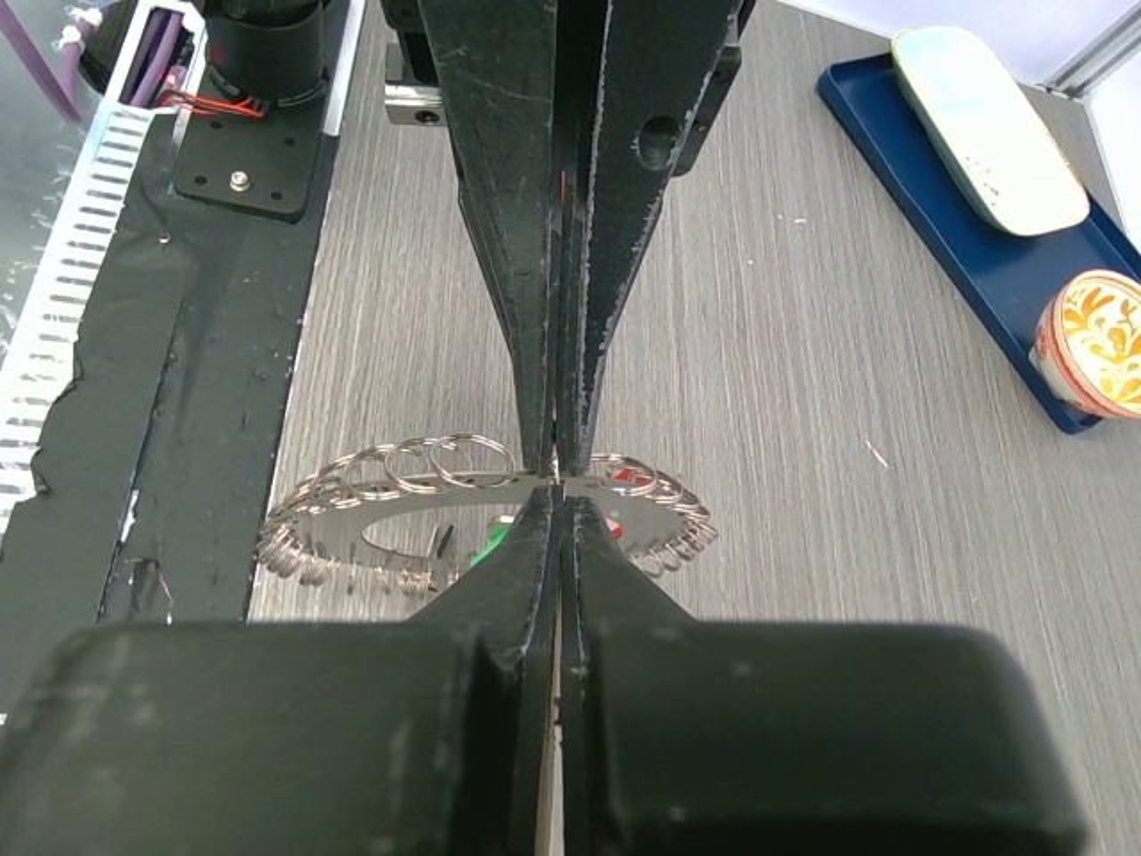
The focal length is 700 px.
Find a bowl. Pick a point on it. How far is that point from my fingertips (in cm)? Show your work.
Where the fingertips would meet: at (560, 511), depth ~ 14.9 cm
Bowl: at (1088, 343), depth ~ 54.2 cm
Forward = object depth - fingertip depth = 54.2 - 14.9 = 39.3 cm
Right of the fingertips ~ 40.7 cm
Down from the fingertips ~ -8.4 cm
Total distance = sqrt(forward**2 + right**2 + down**2) = sqrt(39.3**2 + 40.7**2 + (-8.4)**2) = 57.2 cm
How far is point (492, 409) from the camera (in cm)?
39.7
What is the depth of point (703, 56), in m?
0.109
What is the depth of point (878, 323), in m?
0.514
